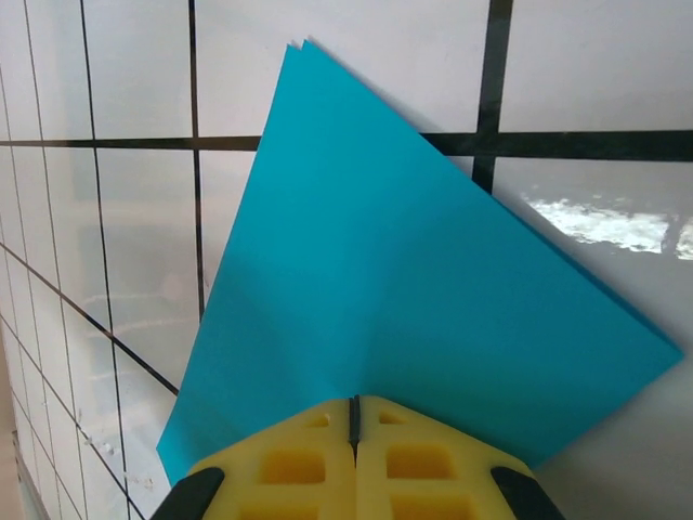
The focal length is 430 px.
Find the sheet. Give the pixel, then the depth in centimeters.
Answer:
(412, 282), 8.6 centimeters

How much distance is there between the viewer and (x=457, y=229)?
0.077 m

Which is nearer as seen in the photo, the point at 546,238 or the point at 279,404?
the point at 546,238

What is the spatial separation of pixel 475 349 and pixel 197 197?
104 mm

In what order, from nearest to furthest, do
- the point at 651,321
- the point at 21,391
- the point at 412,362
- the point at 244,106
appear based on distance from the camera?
the point at 651,321
the point at 412,362
the point at 244,106
the point at 21,391

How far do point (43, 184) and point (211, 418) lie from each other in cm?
22.5

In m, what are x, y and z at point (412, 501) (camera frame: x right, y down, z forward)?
(0.009, 0.032, 0.057)

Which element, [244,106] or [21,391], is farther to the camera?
[21,391]

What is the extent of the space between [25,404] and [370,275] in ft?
1.845

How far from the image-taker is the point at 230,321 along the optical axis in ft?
0.457

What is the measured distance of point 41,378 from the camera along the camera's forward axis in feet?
1.280

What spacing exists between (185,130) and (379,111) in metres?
0.083

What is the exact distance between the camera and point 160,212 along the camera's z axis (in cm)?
16.3

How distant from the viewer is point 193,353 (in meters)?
0.160

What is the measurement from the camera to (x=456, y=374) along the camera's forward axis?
0.268 ft

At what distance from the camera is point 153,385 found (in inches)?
7.70

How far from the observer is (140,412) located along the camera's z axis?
0.214m

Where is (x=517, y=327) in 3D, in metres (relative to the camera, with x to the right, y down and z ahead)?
(0.029, 0.011, 0.072)
